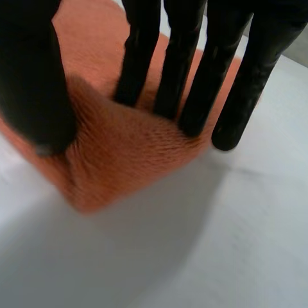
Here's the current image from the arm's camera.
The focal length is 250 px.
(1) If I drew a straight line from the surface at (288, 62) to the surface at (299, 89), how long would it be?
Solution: 16.8cm.
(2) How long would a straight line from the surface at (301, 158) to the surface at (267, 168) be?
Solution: 5.2cm.
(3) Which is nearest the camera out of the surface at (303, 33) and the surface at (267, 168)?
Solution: The surface at (267, 168).
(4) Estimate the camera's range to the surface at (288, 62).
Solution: 51.3cm.
